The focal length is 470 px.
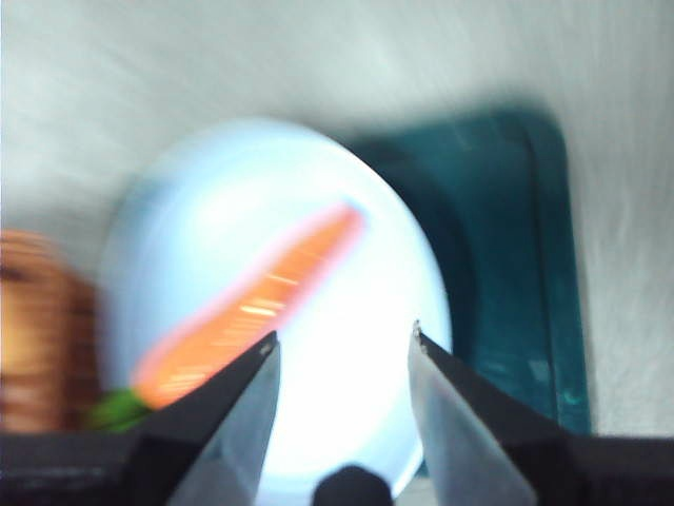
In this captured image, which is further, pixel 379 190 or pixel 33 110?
pixel 33 110

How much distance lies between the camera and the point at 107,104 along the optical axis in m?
0.34

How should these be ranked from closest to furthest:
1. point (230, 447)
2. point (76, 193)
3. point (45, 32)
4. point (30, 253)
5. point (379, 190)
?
point (230, 447) → point (379, 190) → point (30, 253) → point (76, 193) → point (45, 32)

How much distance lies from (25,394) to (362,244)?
0.23 metres

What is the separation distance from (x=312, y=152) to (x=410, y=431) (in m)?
0.13

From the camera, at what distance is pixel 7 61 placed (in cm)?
40.7

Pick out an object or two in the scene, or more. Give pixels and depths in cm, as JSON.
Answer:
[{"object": "carrot", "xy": [254, 312], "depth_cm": 23.2}, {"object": "plate", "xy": [211, 211], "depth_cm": 26.6}]

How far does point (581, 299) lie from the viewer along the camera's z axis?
0.19 metres

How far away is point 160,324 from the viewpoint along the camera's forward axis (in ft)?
0.92

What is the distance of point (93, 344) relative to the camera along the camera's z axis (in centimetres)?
30.1

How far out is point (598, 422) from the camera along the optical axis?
0.627ft

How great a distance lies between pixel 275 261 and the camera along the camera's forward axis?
0.23 metres

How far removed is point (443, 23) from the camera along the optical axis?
0.23m

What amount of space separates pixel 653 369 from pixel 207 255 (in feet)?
0.73

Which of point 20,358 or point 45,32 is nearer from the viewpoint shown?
point 20,358

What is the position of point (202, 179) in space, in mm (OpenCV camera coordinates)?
(-78, -39, 259)

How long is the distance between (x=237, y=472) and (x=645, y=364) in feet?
0.54

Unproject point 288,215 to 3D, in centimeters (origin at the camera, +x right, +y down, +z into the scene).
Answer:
(-3.0, -1.9, 24.8)
